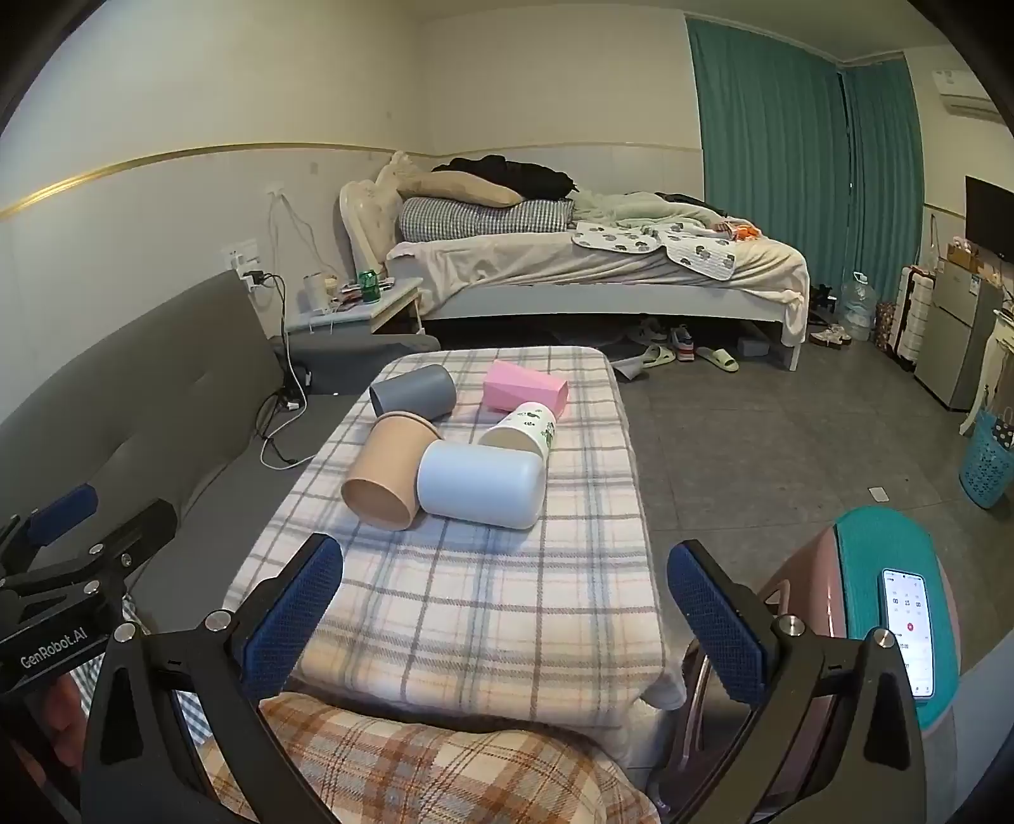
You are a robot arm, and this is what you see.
Thinking about the brown paper cup located at (378,490), would the plaid cushion located at (428,218) need to go farther away from the camera or closer to the camera to end up in the same spot?
Answer: closer
Please state whether the brown paper cup located at (378,490) is down or up from the plaid cushion located at (428,218) in the image frame.
Answer: down
